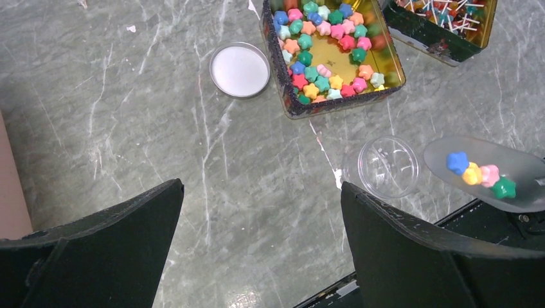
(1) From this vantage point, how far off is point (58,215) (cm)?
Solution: Approximately 32 centimetres.
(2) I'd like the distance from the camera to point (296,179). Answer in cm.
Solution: Point (296,179) sits about 39 centimetres away.
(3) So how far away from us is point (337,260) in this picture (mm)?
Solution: Point (337,260) sits about 374 millimetres away.
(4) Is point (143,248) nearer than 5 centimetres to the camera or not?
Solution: No.
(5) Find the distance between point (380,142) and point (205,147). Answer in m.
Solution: Estimated: 0.26 metres.
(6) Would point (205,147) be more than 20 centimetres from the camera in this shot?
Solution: Yes.
